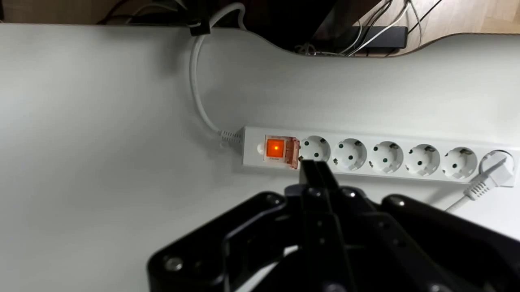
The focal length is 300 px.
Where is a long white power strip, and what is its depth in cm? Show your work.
Position in the image: (412, 158)
Endpoints: (379, 176), (382, 136)
Apparent span = sqrt((382 - 379)^2 + (176 - 136)^2) = 40 px
Actual span ≈ 4.9 cm
Depth = focal length * actual span / apparent span = 300 * 4.9 / 40 = 36.8 cm
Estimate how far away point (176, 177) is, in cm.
40.2
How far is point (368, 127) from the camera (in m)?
0.380
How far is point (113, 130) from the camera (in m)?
0.393
